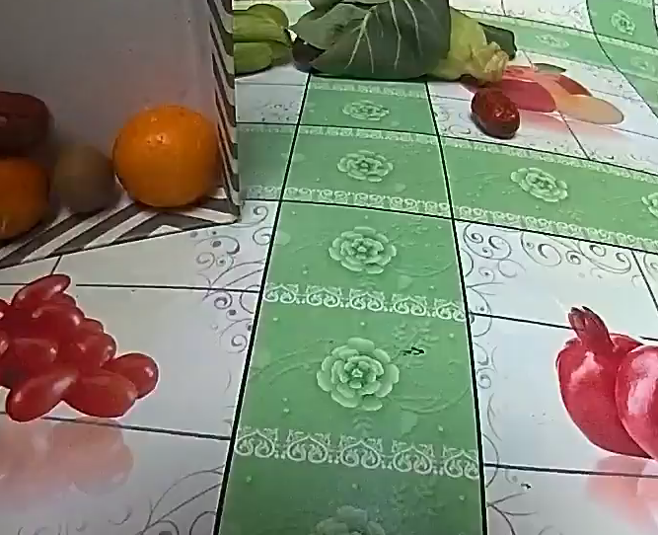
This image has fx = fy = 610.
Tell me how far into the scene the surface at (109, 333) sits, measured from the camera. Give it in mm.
~161 mm.
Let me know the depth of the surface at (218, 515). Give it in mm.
~121 mm.
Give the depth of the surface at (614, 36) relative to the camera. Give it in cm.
~40.5 cm.
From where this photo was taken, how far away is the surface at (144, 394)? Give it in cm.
~14.5 cm.
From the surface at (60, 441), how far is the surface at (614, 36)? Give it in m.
~0.451 m.
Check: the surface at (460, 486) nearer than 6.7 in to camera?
Yes.
